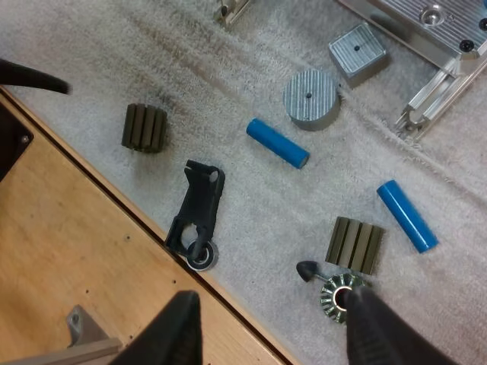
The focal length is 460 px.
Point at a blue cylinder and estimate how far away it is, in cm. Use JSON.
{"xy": [423, 239], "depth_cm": 38.3}
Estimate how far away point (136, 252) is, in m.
0.474
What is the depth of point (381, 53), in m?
0.408
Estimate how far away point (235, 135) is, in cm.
46.7
